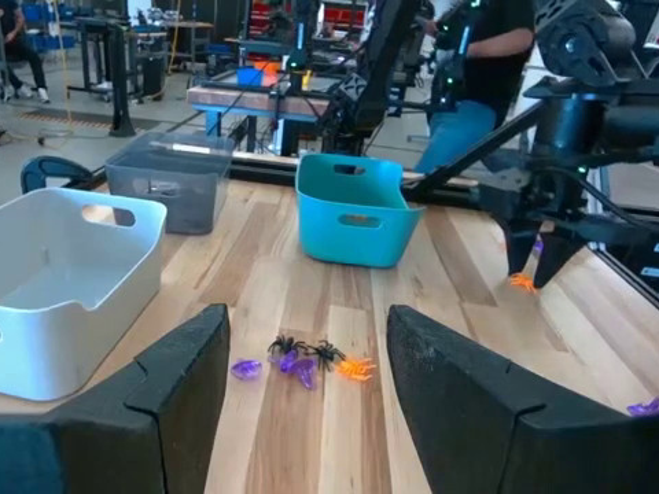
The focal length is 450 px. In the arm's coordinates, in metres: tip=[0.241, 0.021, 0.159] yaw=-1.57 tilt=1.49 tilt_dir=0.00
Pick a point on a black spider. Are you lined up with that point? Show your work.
Black spider: pixel (326, 350)
Where the gripper would land, going straight down: below the image
Error right in the image ≈ 0.044 m
Error up in the image ≈ 0.214 m
Image right, in the arm's axes = (cos(yaw), sin(yaw)) = (cos(-1.57), sin(-1.57)) = (0.001, -1.000)
Image up, in the arm's axes = (-sin(yaw), cos(yaw)) = (1.000, 0.001)
Move = error right × image right + error up × image up = 0.044 × (0.001, -1.000) + 0.214 × (1.000, 0.001) = (0.214, -0.044) m
New position = tip + move = (0.241, 0.021) + (0.214, -0.044) = (0.455, -0.023) m
Length of the move = √(0.214² + (-0.044)²) = 0.218 m
Lined up (within 0.02 m)? 0.218 ≥ 0.02, so no
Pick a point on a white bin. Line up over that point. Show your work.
White bin: pixel (19, 294)
Where the gripper would land, going straight down: below the image
Error right in the image ≈ -0.236 m
Error up in the image ≈ 0.262 m
Image right, in the arm's axes = (cos(yaw), sin(yaw)) = (cos(-1.57), sin(-1.57)) = (0.001, -1.000)
Image up, in the arm's axes = (-sin(yaw), cos(yaw)) = (1.000, 0.001)
Move = error right × image right + error up × image up = -0.236 × (0.001, -1.000) + 0.262 × (1.000, 0.001) = (0.262, 0.236) m
New position = tip + move = (0.241, 0.021) + (0.262, 0.236) = (0.503, 0.257) m
Length of the move = √(0.262² + 0.236²) = 0.353 m
Lined up to begin with (within 0.02 m)? 0.353 ≥ 0.02, so no
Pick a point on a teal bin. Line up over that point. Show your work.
Teal bin: pixel (359, 220)
Where the gripper would land, going straight down: below the image
Error right in the image ≈ 0.095 m
Error up in the image ≈ 0.393 m
Image right, in the arm's axes = (cos(yaw), sin(yaw)) = (cos(-1.57), sin(-1.57)) = (0.001, -1.000)
Image up, in the arm's axes = (-sin(yaw), cos(yaw)) = (1.000, 0.001)
Move = error right × image right + error up × image up = 0.095 × (0.001, -1.000) + 0.393 × (1.000, 0.001) = (0.393, -0.095) m
New position = tip + move = (0.241, 0.021) + (0.393, -0.095) = (0.634, -0.074) m
Length of the move = √(0.393² + (-0.095)²) = 0.404 m
Lined up to begin with (within 0.02 m)? 0.404 ≥ 0.02, so no
